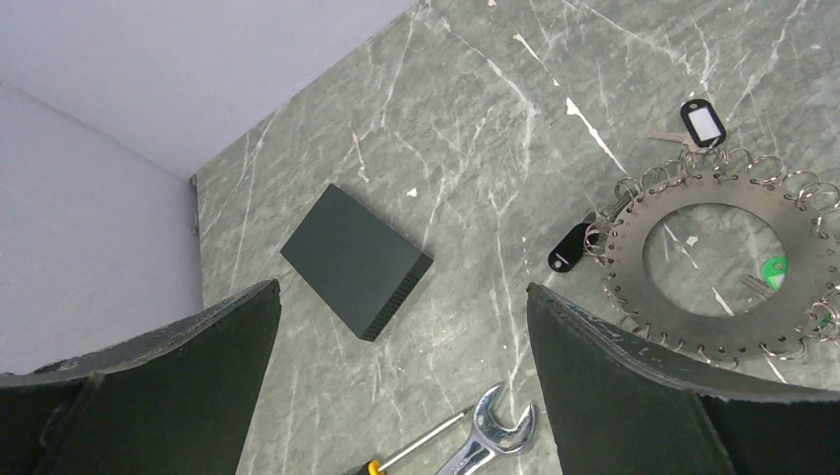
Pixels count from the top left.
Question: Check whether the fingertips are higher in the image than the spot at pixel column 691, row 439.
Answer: Yes.

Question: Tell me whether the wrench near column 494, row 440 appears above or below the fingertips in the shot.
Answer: Below.

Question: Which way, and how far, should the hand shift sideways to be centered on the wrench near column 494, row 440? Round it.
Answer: 0.06m right.

